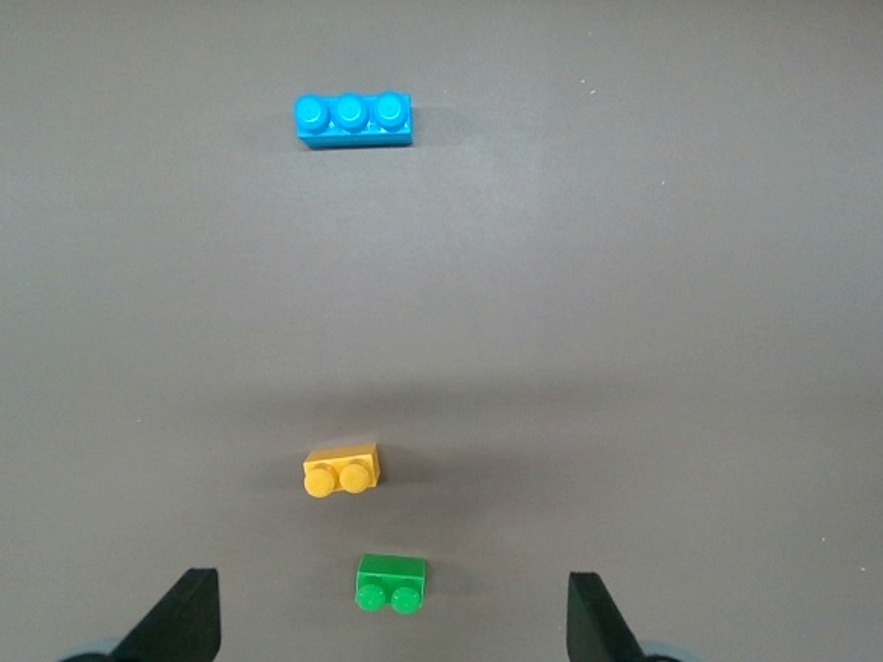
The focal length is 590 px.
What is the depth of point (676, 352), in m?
0.55
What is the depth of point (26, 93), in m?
0.51
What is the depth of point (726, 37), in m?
0.50
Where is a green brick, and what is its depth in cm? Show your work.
Location: (387, 579)
Opposite edges: (356, 582), (423, 585)
Size in the image = √((423 - 356)² + (585 - 582)²) = 67 px
Real size ≈ 6.1 cm
Depth = focal length × real size / size in the image = 590 × 6.1 / 67 = 53.7 cm
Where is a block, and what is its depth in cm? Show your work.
Location: (349, 119)
Opposite edges: (296, 122), (411, 117)
Size in the image = √((411 - 296)² + (122 - 117)²) = 115 px
Real size ≈ 9.3 cm
Depth = focal length × real size / size in the image = 590 × 9.3 / 115 = 47.7 cm
